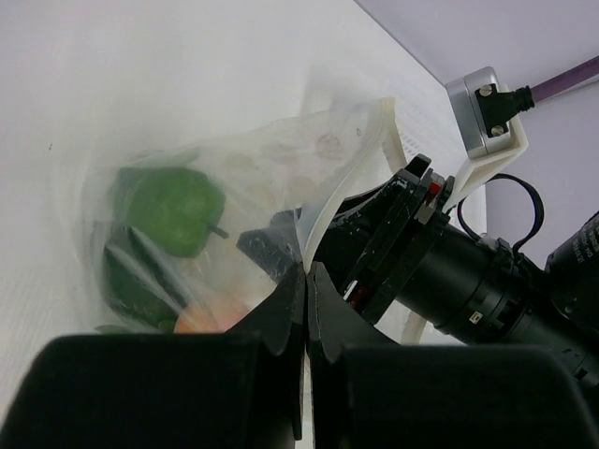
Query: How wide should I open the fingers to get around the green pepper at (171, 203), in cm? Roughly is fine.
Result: That'd be about 10 cm.
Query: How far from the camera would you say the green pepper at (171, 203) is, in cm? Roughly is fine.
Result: It's roughly 35 cm from the lens.
